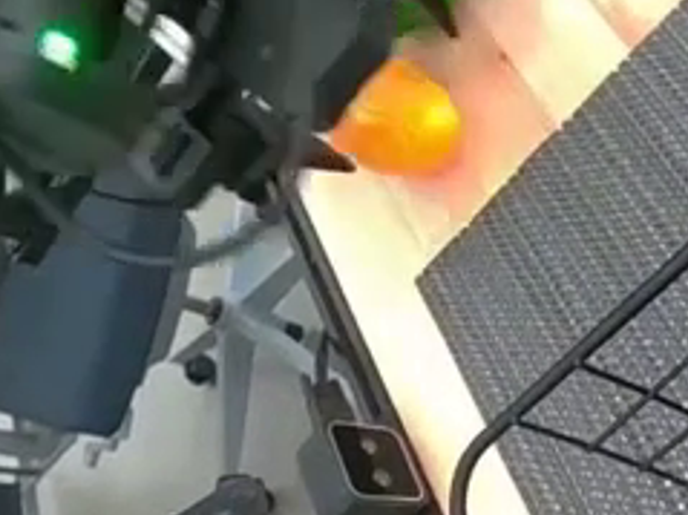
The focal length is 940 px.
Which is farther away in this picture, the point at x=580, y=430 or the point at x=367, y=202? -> point at x=367, y=202
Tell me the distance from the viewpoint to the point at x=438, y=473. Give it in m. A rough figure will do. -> 0.43
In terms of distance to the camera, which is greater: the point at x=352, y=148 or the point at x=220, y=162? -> point at x=352, y=148
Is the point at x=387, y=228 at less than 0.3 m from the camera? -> No
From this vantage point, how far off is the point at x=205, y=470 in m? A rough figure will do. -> 1.96
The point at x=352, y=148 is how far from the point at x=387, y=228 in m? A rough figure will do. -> 0.05
